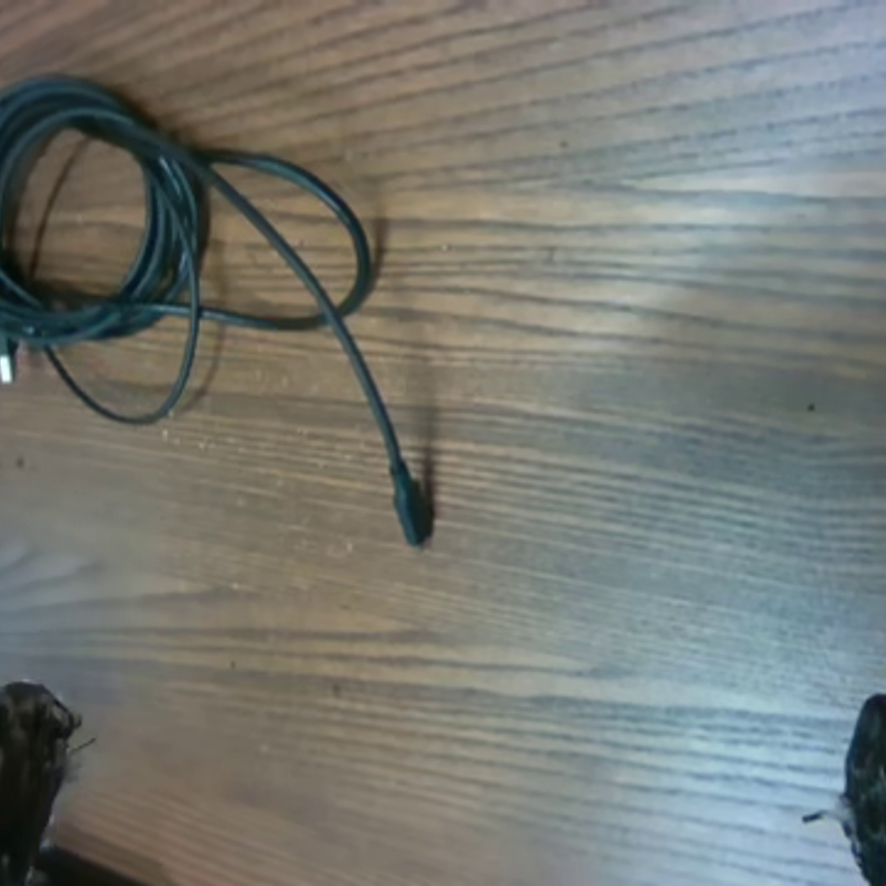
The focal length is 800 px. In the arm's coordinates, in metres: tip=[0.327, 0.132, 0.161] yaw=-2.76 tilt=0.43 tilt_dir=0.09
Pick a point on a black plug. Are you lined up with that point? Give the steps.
Black plug: at (414, 508)
Where the gripper would land: (694, 400)
Error right in the image ≈ -0.096 m
Error up in the image ≈ -0.050 m
Image right, in the arm's axes = (cos(yaw), sin(yaw)) = (cos(-2.76), sin(-2.76)) = (-0.928, -0.372)
Image up, in the arm's axes = (-sin(yaw), cos(yaw)) = (0.372, -0.928)
Move = error right × image right + error up × image up = -0.096 × (-0.928, -0.372) + (-0.050) × (0.372, -0.928) = (0.070, 0.082) m
Target = tip + move = (0.327, 0.132) + (0.070, 0.082) = (0.397, 0.214) m
Distance to move = √(0.070² + 0.082²) = 0.108 m
Lined up (within 0.02 m)? 0.108 ≥ 0.02, so no
